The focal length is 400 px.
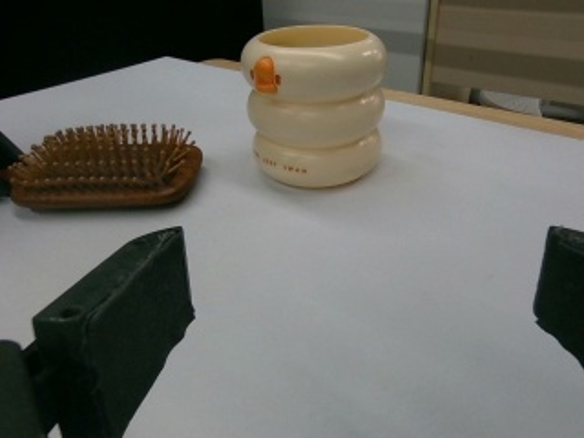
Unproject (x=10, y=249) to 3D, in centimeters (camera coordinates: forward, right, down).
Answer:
(26.6, -17.7, 1.9)

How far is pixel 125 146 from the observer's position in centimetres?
31.2

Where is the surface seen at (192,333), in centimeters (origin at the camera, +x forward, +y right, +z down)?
(19.7, -4.8, 5.5)

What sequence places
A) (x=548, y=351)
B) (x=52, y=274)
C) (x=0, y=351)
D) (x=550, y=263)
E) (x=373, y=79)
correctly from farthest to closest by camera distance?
(x=373, y=79)
(x=52, y=274)
(x=548, y=351)
(x=550, y=263)
(x=0, y=351)

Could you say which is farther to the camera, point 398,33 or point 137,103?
point 398,33

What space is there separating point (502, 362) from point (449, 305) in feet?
0.12

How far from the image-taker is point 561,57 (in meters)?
1.15

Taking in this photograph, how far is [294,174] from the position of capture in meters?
0.29

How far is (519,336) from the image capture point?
17.7 cm

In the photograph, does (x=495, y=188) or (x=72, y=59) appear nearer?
(x=495, y=188)

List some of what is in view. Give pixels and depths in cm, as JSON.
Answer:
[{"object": "brush", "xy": [108, 168], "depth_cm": 29.3}]

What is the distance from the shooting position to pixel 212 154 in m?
0.36

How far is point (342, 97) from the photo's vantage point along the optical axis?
25.8 cm

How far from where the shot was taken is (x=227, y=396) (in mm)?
168

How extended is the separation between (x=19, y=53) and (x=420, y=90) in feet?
4.28

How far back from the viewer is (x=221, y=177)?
324 millimetres

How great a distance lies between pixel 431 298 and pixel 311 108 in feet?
0.47

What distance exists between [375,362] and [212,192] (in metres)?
0.18
